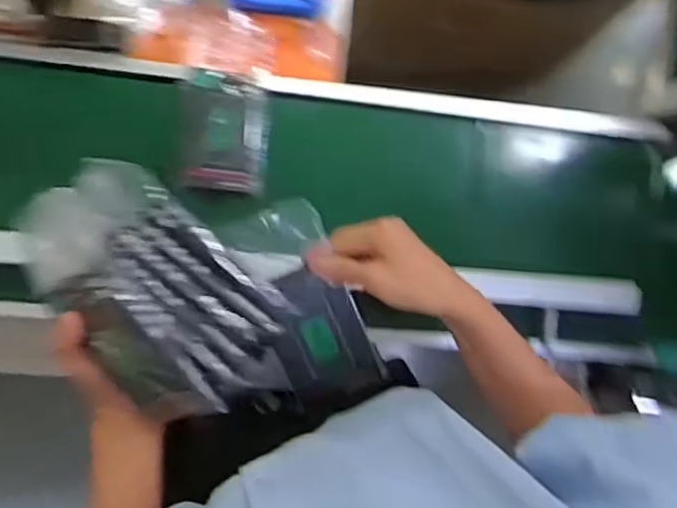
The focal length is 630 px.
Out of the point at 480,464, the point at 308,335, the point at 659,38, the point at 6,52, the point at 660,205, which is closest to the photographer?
the point at 480,464

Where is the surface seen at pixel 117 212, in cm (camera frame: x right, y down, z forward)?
(-16.2, -3.1, 47.0)

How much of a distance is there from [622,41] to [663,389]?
56.3cm

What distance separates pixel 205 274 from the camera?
1.608 ft

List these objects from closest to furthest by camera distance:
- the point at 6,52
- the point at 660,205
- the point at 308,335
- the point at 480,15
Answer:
the point at 308,335 → the point at 6,52 → the point at 660,205 → the point at 480,15

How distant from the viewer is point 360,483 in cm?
40.8

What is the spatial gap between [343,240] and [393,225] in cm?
4.4

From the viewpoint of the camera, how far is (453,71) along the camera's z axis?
1.18m

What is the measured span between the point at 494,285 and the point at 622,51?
0.50 meters

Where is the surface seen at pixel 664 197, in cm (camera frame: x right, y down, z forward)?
(40.6, -7.1, 76.5)

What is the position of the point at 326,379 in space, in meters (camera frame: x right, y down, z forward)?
(-0.011, 0.116, 0.578)

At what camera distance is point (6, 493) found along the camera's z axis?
1460mm

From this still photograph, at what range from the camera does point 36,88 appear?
73.4 cm

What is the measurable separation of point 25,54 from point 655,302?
0.83 metres

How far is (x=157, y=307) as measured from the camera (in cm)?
46.9

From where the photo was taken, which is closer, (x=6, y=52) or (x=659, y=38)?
(x=6, y=52)

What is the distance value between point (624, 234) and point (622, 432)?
1.450ft

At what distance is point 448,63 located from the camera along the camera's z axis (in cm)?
118.1

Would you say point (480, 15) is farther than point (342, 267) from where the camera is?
Yes

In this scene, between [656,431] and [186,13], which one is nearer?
[656,431]

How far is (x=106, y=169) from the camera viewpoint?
0.47 metres

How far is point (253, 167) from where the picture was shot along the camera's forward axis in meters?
0.71

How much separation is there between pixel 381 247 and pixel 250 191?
25.8cm
